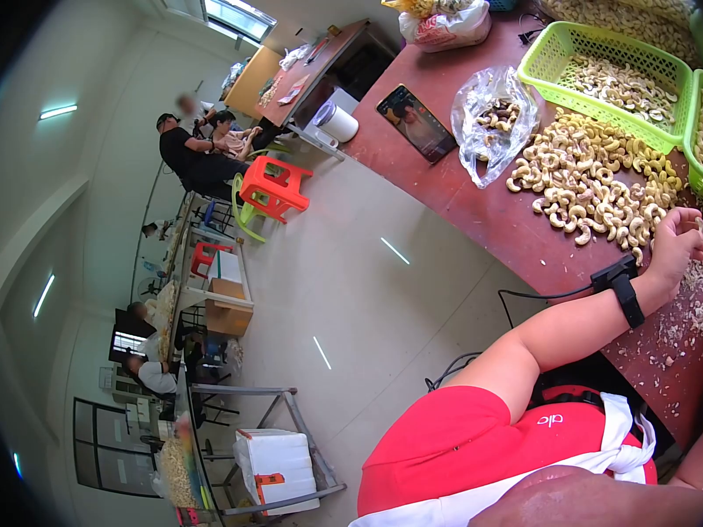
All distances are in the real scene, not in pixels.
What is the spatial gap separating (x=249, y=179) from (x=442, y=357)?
5.759 feet

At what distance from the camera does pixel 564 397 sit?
0.26 m

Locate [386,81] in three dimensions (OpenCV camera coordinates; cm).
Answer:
(9.8, -58.7, 72.0)

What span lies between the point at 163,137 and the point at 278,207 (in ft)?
4.40

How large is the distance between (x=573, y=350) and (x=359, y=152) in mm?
697

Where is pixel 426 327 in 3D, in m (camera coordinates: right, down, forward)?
(0.298, 0.257, 1.040)

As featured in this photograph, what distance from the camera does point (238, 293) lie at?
2416 mm

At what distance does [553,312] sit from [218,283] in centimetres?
261.7

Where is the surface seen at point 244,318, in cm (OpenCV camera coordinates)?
(-100.4, 50.7, 234.7)

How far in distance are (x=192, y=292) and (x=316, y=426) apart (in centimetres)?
138.4

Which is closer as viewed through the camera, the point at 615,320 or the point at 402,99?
the point at 615,320

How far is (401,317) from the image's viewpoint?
1140mm

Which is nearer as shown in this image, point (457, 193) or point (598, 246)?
point (598, 246)

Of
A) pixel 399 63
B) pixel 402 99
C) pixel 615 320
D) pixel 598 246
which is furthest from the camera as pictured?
pixel 399 63

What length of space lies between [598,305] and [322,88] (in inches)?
87.39

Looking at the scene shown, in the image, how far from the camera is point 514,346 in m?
0.27

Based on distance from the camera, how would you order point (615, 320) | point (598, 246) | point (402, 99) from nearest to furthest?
point (615, 320) < point (598, 246) < point (402, 99)

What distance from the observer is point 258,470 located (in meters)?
0.96

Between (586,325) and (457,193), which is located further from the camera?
(457,193)

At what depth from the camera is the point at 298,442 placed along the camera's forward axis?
116.1 centimetres

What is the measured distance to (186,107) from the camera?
2.29m

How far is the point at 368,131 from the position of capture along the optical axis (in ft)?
2.38

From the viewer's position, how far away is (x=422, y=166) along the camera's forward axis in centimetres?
53.6
